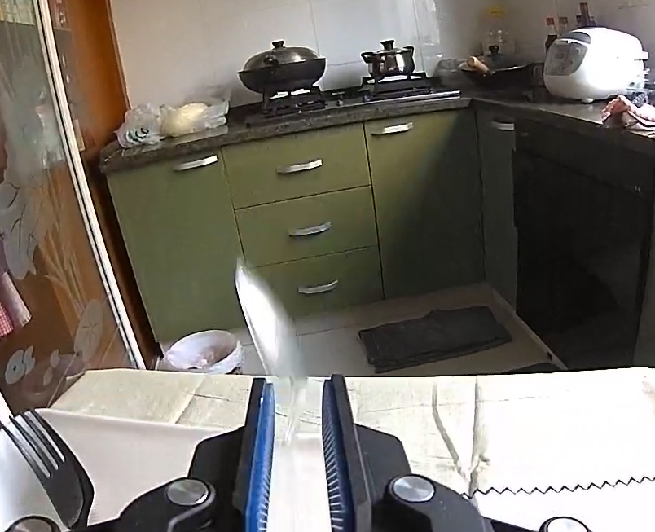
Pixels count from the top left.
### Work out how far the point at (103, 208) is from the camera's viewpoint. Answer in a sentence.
The z-distance from the camera to the point at (103, 208) is 157.2 cm.

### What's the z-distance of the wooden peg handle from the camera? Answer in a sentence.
The camera can't see the wooden peg handle from here.

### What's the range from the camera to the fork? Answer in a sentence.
The fork appears at a camera distance of 16.0 cm.

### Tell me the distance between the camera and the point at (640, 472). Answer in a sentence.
The camera's distance to the point at (640, 472) comes out to 26.9 cm.

